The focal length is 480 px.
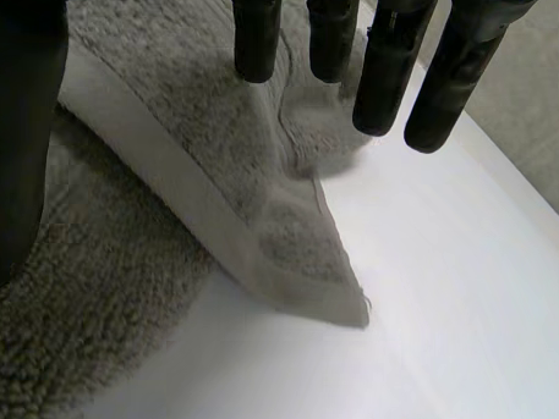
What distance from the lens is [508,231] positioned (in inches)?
21.48

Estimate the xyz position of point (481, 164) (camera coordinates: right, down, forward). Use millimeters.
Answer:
(257, -57, 642)

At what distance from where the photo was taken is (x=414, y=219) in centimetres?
43.6

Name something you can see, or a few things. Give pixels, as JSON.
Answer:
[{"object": "towel", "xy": [318, 268]}]

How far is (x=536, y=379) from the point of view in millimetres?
389

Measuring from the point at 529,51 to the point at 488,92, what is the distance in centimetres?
7.2

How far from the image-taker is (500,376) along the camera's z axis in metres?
0.36

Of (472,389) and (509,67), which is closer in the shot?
(472,389)

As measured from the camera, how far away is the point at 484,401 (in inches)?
13.27

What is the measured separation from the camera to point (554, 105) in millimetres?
703

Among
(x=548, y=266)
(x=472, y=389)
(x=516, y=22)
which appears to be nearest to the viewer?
(x=472, y=389)

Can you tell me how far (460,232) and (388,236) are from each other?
4.60 inches

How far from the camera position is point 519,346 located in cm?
40.6

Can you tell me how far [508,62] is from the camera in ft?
2.45

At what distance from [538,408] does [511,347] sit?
49mm

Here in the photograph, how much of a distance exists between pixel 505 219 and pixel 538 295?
0.10m

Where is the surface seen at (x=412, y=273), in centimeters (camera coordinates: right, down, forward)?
(10.3, 5.0, 38.2)
